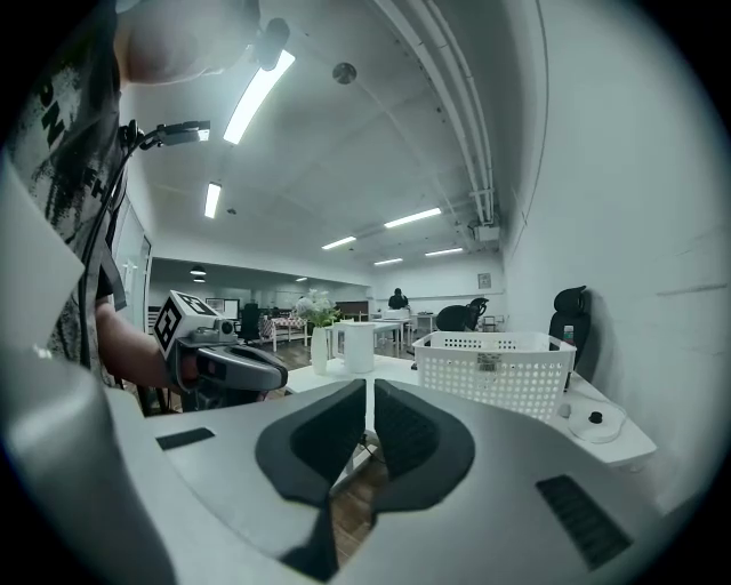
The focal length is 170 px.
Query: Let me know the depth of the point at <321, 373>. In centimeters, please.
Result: around 72.8 cm
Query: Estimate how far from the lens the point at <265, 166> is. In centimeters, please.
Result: around 263.1 cm
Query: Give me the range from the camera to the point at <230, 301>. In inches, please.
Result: around 126.0 in
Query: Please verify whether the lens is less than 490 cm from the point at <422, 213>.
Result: yep
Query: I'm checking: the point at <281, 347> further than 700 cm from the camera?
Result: nope
